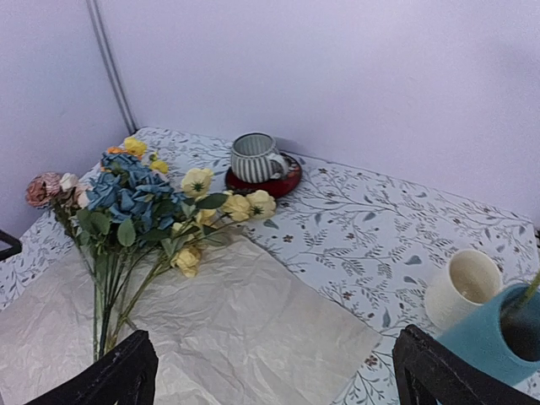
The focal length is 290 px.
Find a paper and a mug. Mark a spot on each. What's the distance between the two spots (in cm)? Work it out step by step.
Paper: pixel (242, 333), depth ≈ 37.0 cm
Mug: pixel (257, 162), depth ≈ 52.8 cm
Offset across the image ≈ 25.6 cm
Depth offset = 52.8 − 37.0 = 15.8 cm
Straight-line distance = √(offset across the image² + depth offset²) = √(25.6² + 15.8²) = 30.1 cm
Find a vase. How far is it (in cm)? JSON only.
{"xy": [498, 353], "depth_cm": 13.6}
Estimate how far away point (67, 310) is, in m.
0.39
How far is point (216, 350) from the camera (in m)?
0.35
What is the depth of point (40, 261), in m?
0.48
